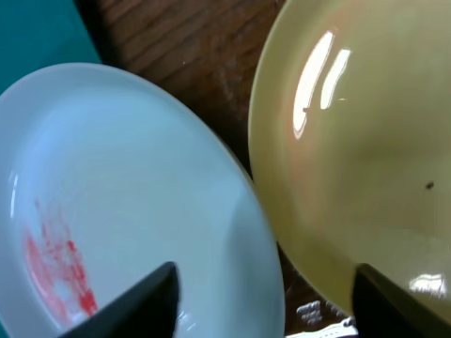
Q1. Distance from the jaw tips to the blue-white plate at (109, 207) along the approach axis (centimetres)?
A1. 6.7

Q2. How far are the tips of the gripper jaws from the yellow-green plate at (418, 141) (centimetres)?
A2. 9.0

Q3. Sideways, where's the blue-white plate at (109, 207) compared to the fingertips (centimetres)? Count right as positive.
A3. -8.4

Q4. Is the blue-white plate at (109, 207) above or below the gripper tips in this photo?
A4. above

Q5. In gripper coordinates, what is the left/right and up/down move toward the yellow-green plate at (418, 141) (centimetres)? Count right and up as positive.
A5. [6.7, 2.7]

